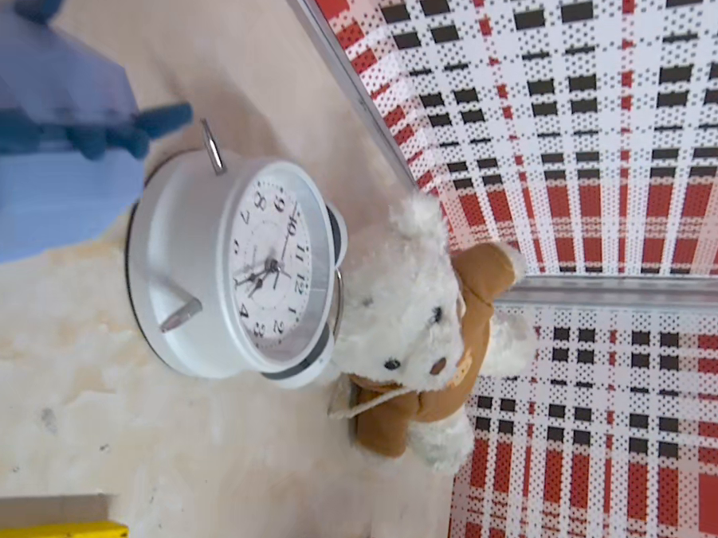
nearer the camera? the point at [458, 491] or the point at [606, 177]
The point at [606, 177].
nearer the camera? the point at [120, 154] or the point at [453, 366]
The point at [120, 154].
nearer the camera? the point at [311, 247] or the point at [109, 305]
The point at [109, 305].
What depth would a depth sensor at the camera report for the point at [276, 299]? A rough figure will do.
28 cm.
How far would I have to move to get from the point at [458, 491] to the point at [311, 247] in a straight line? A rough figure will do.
62 cm.
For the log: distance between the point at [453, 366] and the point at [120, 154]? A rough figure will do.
31 cm.
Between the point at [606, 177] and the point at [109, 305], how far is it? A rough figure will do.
54 cm.
